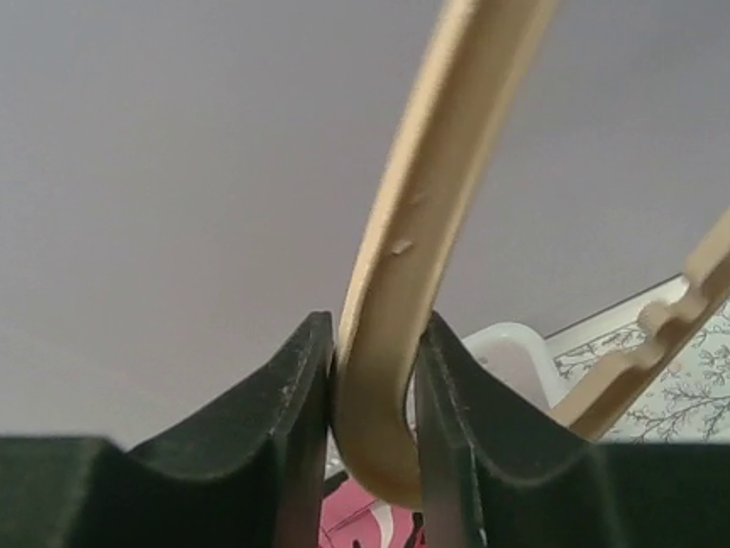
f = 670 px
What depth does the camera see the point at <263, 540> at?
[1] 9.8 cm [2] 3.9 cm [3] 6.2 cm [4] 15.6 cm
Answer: 3
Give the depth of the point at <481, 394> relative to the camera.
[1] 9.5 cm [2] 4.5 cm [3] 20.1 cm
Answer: 1
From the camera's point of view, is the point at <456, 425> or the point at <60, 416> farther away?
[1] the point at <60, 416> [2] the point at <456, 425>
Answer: 1
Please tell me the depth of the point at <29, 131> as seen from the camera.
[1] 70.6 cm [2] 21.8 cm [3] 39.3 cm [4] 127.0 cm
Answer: 3
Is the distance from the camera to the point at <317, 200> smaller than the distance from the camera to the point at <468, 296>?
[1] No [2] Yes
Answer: 2
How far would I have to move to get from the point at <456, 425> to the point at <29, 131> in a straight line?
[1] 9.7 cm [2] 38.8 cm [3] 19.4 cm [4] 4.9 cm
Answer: 2
